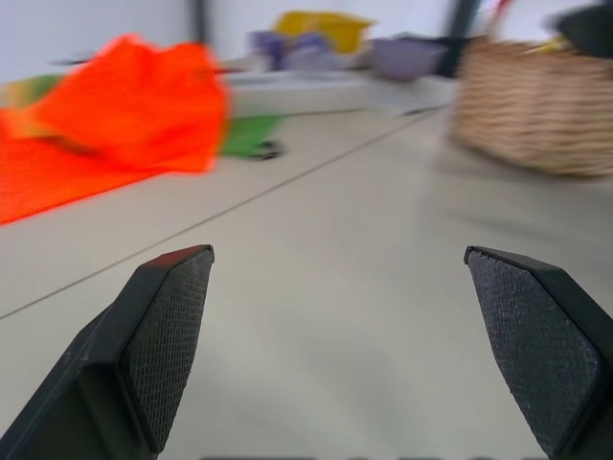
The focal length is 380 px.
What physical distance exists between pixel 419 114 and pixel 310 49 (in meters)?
0.188

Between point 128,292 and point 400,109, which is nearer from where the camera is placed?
point 128,292

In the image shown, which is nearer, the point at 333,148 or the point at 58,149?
the point at 58,149

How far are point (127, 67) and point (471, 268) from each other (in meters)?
0.347

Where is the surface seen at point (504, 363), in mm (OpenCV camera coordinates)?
(44, 30, 86)

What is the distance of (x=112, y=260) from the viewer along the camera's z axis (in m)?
0.232

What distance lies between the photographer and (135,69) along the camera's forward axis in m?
0.334

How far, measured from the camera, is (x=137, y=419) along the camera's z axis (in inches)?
2.48

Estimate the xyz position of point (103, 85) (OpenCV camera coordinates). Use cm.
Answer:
(-18.0, -13.0, 33.2)

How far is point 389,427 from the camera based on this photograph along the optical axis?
15.6 cm

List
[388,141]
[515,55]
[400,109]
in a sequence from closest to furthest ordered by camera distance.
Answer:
1. [515,55]
2. [388,141]
3. [400,109]

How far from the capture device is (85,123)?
0.309m

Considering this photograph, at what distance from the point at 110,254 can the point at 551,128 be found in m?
0.376

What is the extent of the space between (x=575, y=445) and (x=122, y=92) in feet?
1.243

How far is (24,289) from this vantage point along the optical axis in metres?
0.206

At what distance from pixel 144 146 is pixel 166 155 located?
2.0 centimetres

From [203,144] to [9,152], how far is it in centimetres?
16.0

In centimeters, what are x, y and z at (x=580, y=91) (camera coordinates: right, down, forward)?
(23.4, -12.2, 32.4)

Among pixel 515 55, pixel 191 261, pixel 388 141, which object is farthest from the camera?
pixel 388 141

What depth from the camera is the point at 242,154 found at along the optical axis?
0.369 meters

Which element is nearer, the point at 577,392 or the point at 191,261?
the point at 577,392

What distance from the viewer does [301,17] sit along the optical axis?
31.54 inches

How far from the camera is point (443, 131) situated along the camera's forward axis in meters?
0.486
